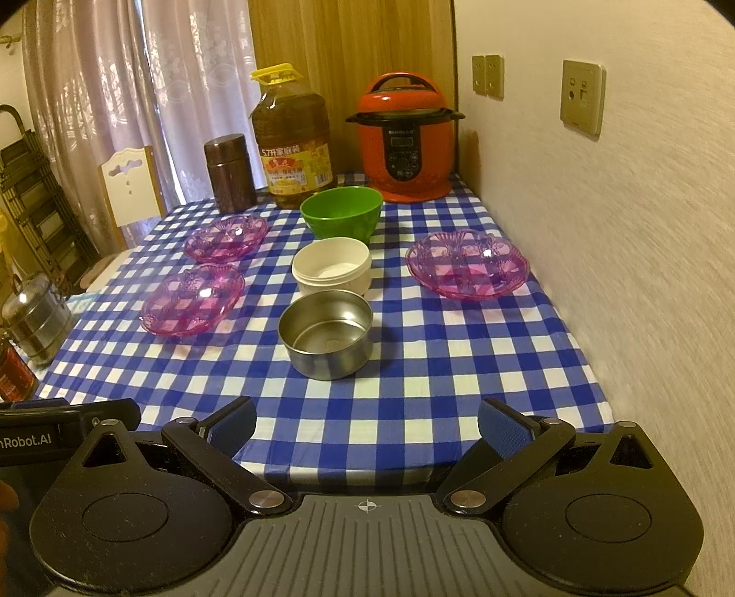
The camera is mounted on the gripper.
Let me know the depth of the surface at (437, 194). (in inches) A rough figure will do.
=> 29 in.
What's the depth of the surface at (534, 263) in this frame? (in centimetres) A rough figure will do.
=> 51 cm.
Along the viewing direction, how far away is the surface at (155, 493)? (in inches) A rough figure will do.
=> 2 in.
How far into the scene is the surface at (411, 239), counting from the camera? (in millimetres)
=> 616 mm.
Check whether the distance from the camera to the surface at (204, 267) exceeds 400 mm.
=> Yep.
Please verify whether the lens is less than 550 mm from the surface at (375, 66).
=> Nope.
